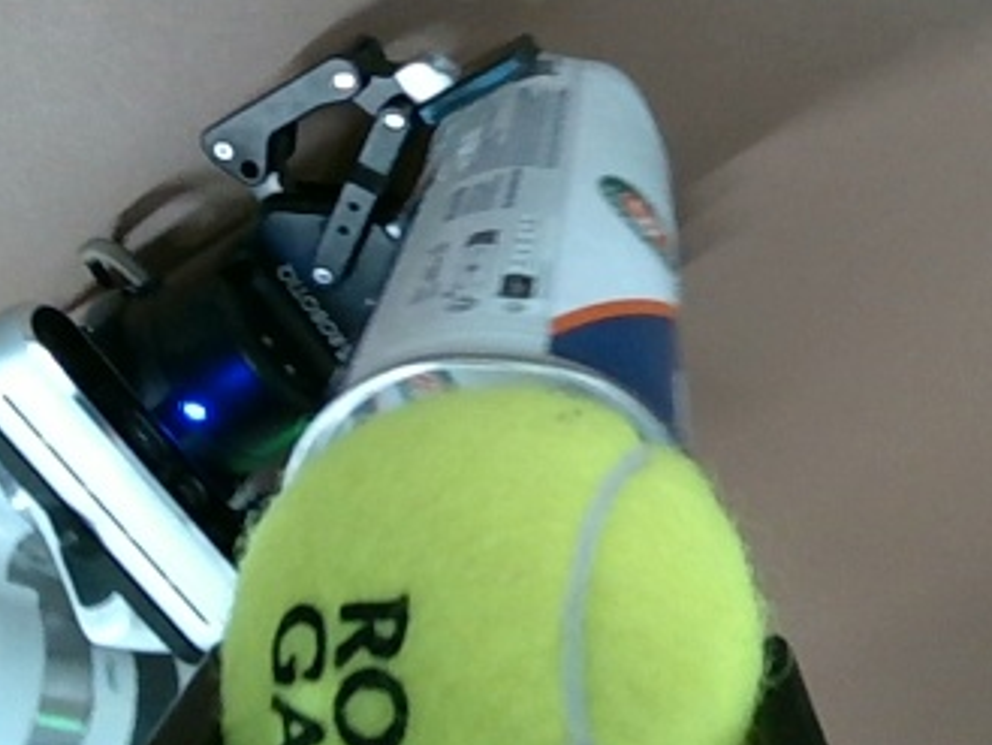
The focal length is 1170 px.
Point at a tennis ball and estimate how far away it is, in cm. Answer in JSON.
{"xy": [492, 649], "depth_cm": 11.7}
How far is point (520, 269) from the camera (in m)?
0.23
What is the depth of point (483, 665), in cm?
11.6
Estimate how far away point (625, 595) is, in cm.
12.3
